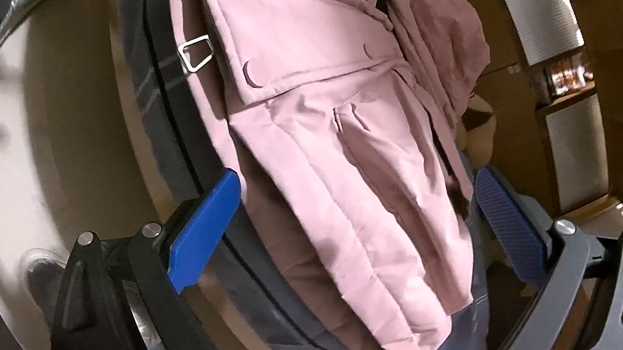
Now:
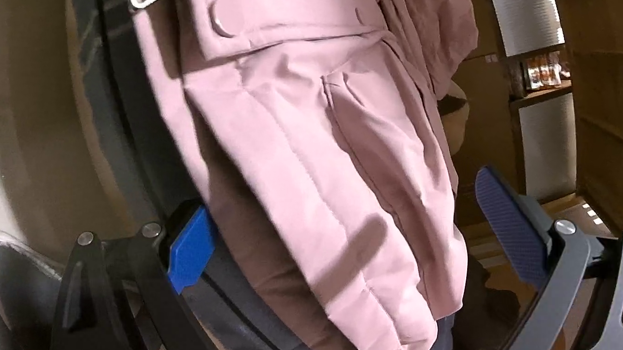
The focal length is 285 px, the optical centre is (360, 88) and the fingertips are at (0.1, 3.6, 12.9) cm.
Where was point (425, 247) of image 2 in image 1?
[427, 244]
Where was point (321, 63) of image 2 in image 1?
[332, 98]
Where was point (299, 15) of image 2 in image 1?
[312, 61]
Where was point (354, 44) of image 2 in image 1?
[363, 77]
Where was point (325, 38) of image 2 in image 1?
[335, 77]
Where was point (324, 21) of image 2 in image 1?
[334, 62]
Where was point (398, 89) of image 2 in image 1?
[404, 111]
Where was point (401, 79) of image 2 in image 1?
[407, 102]
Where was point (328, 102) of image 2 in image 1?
[338, 128]
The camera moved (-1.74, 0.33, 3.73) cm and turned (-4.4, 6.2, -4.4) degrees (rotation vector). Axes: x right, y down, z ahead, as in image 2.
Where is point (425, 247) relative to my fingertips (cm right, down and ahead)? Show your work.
Match in image 1: (427, 244)
Lens distortion: significant, but it mostly cancels in the depth
With the camera's turn undone = (427, 244) rotated by (4.4, -6.2, 4.4) degrees = (383, 218)
Disparity in x = 383 - 425 = -42 px
Pixels from centre = 383 - 360 = 23 px
Depth = (focal length * move right - pixels from centre * move ahead) / disparity = (285 * (-1.74) - 23 * 3.73) / (-42) = (-495.9 - 85.79) / (-42) = -581.69 / (-42) = 13.8 cm
Right of the camera ~ 3.6 cm
Down from the camera ~ 8.9 cm
Offset = (right, down, depth) - fingertips = (3.6, 8.9, 13.8) - (0.1, 3.6, 12.9) = (3.5, 5.3, 0.9) cm
Between the fingers? no
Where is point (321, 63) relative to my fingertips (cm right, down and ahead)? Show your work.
Match in image 1: (332, 98)
Lens distortion: small
With the camera's turn undone = (332, 98) rotated by (4.4, -6.2, 4.4) degrees = (301, 73)
Disparity in x = 301 - 321 = -20 px
Pixels from centre = 301 - 360 = -59 px
Depth = (focal length * move right - pixels from centre * move ahead) / disparity = (285 * (-1.74) - (-59) * 3.73) / (-20) = (-495.9 - (-220.07)) / (-20) = -275.83 / (-20) = 13.8 cm
Right of the camera = (x - centre x) * depth / focal length = (321 - 360) * 13.8 / 285 = -1.9 cm
Down from the camera = (y - centre y) * depth / focal length = (63 - 88) * 13.8 / 285 = -1.2 cm
Offset = (right, down, depth) - fingertips = (-1.9, -1.2, 13.8) - (0.1, 3.6, 12.9) = (-2.0, -4.8, 0.9) cm
Between the fingers? no
